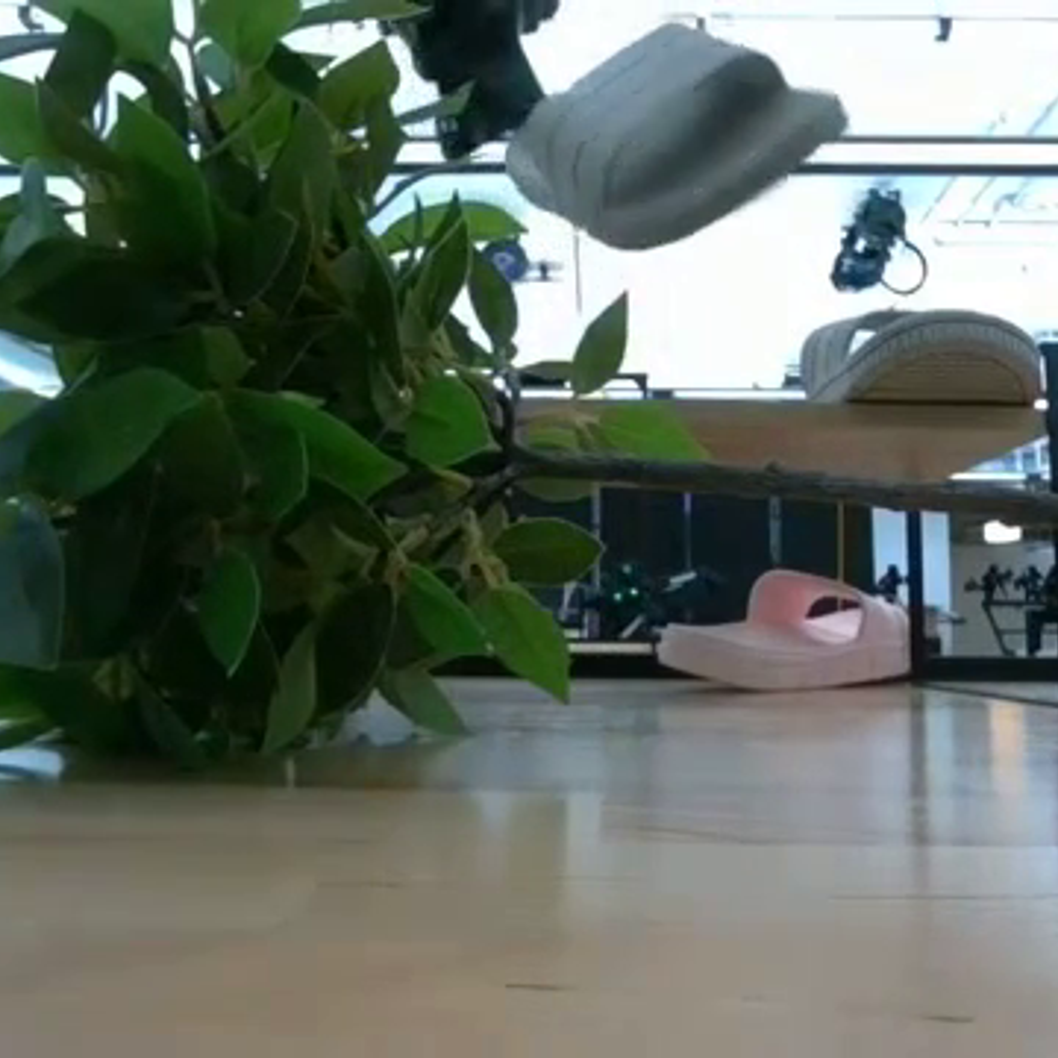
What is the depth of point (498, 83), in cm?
56.4
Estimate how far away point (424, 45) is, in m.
0.587
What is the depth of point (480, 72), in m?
0.561
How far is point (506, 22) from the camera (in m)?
0.567
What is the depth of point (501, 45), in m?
0.572
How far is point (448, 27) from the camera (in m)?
0.547
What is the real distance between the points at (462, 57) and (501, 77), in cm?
2.4
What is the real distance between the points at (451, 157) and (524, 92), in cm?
10.4
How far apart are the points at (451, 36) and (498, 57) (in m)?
0.031
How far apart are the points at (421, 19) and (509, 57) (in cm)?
5.6
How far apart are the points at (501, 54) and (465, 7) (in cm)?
3.2
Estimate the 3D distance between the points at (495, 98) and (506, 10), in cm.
5.0
